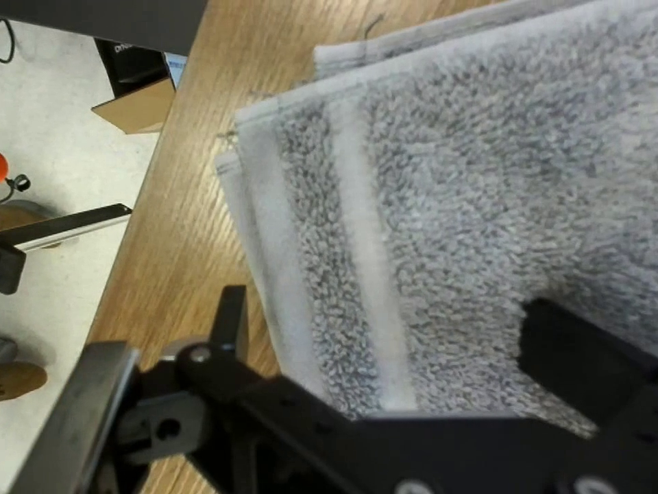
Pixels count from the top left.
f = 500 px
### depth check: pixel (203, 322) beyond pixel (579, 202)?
Yes

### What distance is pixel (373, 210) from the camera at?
About 14.9 centimetres

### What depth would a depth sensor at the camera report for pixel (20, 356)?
About 116.5 centimetres

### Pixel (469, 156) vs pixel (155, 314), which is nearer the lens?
Pixel (469, 156)

